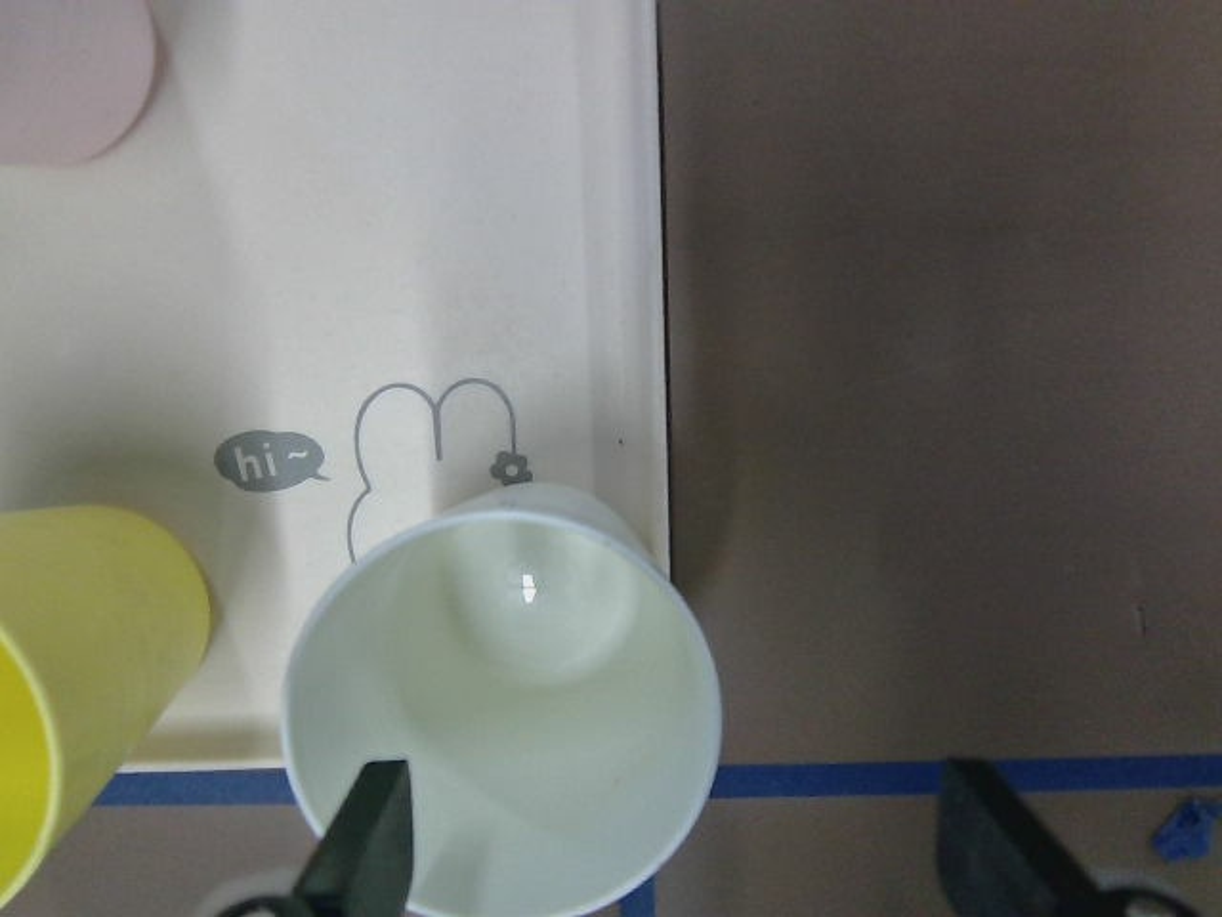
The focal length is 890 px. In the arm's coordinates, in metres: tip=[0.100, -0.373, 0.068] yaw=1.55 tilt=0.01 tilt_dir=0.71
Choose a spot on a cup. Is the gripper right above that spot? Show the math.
Cup: pixel (508, 698)
Spot straight below the gripper: (684, 779)
Gap right in the image ≈ -0.041 m
Gap up in the image ≈ -0.013 m (as if seen from straight overhead; perspective puts the point's pixel above the landing spot)
Image right, in the arm's axes = (cos(yaw), sin(yaw)) = (cos(1.55), sin(1.55)) = (0.021, 1.000)
Image up, in the arm's axes = (-sin(yaw), cos(yaw)) = (-1.000, 0.021)
Move = gap right × image right + gap up × image up = -0.041 × (0.021, 1.000) + (-0.013) × (-1.000, 0.021) = (0.012, -0.041) m
New position = tip + move = (0.100, -0.373) + (0.012, -0.041) = (0.112, -0.414) m
Distance to move = √(0.012² + (-0.041)²) = 0.043 m
Lined up (within 0.02 m)? 0.043 ≥ 0.02, so no
